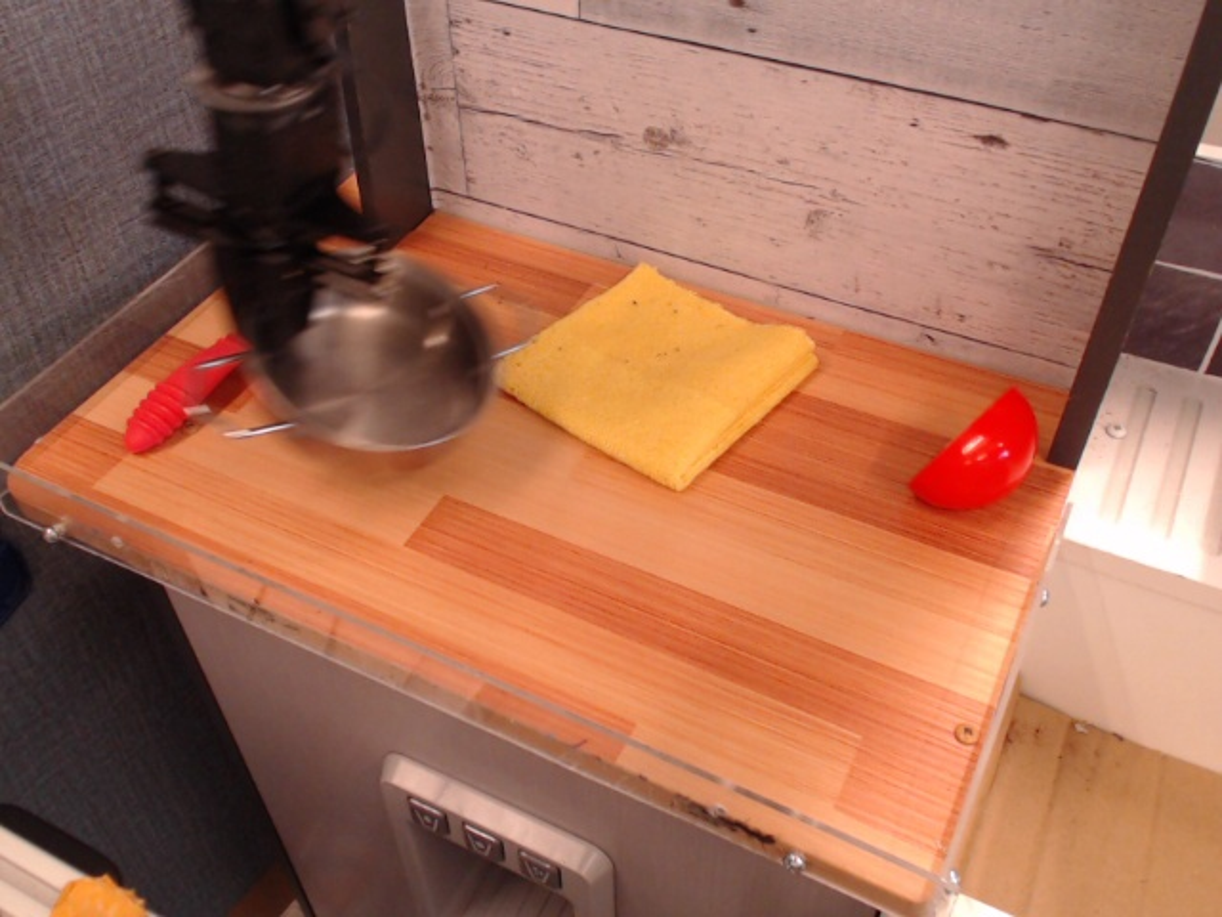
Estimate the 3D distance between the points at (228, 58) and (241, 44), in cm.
0.7
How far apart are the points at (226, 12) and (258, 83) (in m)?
0.02
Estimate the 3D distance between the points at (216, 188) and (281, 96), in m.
0.06
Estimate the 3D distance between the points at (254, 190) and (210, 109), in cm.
3.0
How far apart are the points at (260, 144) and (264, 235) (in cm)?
4.5
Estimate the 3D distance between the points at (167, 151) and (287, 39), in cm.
8.5
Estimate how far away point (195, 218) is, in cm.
43.6
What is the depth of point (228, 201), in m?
0.42
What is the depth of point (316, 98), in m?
0.41
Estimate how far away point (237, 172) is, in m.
0.41
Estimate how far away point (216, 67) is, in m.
0.38
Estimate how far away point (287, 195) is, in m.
0.41
